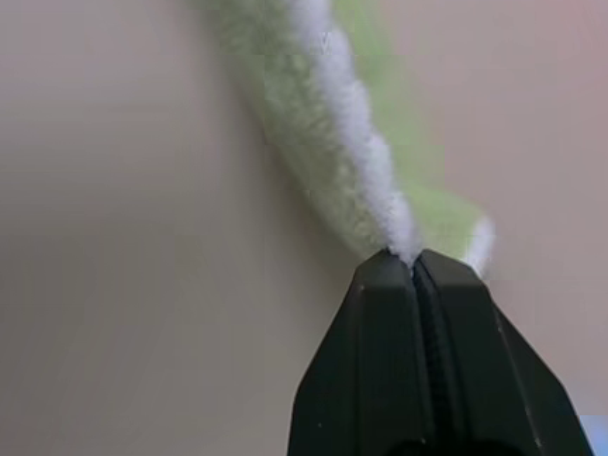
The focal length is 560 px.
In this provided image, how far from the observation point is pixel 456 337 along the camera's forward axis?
0.218 feet

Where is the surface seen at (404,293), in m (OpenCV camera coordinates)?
(0.014, 0.009, 0.075)

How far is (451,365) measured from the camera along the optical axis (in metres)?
0.064

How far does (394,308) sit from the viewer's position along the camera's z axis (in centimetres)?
7.2

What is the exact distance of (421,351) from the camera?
0.224 ft

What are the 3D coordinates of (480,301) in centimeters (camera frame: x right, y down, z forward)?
(2.3, 1.0, 7.2)

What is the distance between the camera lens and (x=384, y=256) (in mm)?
92

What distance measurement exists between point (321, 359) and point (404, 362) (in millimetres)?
10

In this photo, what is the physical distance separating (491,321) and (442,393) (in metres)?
0.012

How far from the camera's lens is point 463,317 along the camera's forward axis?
69 mm

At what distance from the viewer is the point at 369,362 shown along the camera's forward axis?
6.5cm

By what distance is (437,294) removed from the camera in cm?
7.3

